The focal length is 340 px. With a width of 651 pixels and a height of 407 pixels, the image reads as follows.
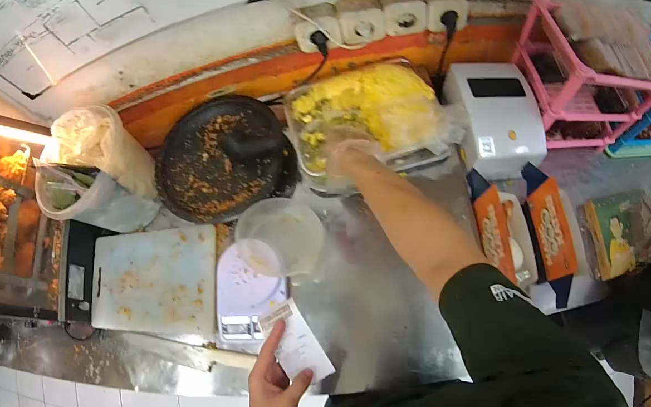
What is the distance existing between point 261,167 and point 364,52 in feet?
1.138

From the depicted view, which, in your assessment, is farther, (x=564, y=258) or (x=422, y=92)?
(x=422, y=92)

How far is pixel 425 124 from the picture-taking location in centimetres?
61.7

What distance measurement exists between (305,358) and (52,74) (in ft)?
2.681

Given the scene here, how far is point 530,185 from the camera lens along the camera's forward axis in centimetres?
62.8

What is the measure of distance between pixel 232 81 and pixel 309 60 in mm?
177

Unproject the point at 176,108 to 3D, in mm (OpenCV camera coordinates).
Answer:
(-364, -246, 779)

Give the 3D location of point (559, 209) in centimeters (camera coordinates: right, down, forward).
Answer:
(43.0, -0.1, 51.9)

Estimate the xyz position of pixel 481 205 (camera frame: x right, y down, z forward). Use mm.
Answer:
(292, -1, 593)

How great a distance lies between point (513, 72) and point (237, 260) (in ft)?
2.264

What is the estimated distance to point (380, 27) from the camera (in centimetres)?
57.9

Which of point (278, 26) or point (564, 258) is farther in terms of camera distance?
point (278, 26)

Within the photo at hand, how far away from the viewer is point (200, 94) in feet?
2.437

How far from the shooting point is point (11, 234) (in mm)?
480

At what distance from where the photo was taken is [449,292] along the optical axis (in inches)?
12.34

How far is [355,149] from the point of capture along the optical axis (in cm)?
49.3

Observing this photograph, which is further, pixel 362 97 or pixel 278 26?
pixel 362 97

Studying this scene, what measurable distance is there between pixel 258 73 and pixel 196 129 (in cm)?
19.4

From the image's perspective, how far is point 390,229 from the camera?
1.357 feet

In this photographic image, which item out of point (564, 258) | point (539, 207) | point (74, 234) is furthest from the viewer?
point (74, 234)

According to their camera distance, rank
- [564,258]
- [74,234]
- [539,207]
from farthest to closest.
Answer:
[74,234] > [539,207] > [564,258]

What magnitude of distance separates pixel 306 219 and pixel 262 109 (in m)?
0.265

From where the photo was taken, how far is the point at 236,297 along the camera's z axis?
610 millimetres
